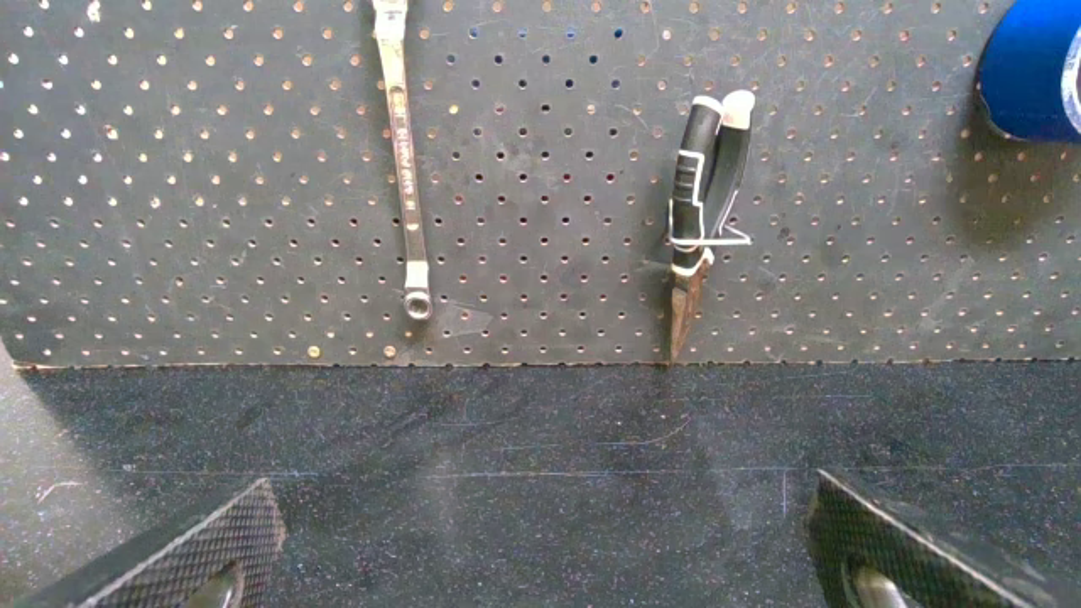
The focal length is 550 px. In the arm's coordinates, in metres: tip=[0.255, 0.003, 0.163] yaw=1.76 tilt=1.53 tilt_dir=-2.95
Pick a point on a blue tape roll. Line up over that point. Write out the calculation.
Blue tape roll: at (1032, 68)
Where the gripper would land: below the picture
Error right in the picture ≈ 0.238 m
Error up in the picture ≈ 0.248 m
Picture right, in the arm's axes = (cos(yaw), sin(yaw)) = (cos(1.76), sin(1.76)) = (-0.188, 0.982)
Picture up, in the arm's axes = (-sin(yaw), cos(yaw)) = (-0.982, -0.188)
Move = error right × picture right + error up × picture up = 0.238 × (-0.188, 0.982) + 0.248 × (-0.982, -0.188) = (-0.288, 0.187) m
New position = tip + move = (0.255, 0.003) + (-0.288, 0.187) = (-0.033, 0.190) m
Length of the move = √((-0.288)² + 0.187²) = 0.343 m
Already lined up (within 0.02 m)? 0.343 ≥ 0.02, so no
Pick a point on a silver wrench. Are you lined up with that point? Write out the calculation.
Silver wrench: at (406, 169)
Where the gripper would land: below the picture
Error right in the picture ≈ -0.086 m
Error up in the picture ≈ 0.239 m
Picture right, in the arm's axes = (cos(yaw), sin(yaw)) = (cos(1.76), sin(1.76)) = (-0.188, 0.982)
Picture up, in the arm's axes = (-sin(yaw), cos(yaw)) = (-0.982, -0.188)
Move = error right × picture right + error up × picture up = -0.086 × (-0.188, 0.982) + 0.239 × (-0.982, -0.188) = (-0.219, -0.129) m
New position = tip + move = (0.255, 0.003) + (-0.219, -0.129) = (0.036, -0.126) m
Length of the move = √((-0.219)² + (-0.129)²) = 0.254 m
Lined up (within 0.02 m)? 0.254 ≥ 0.02, so no
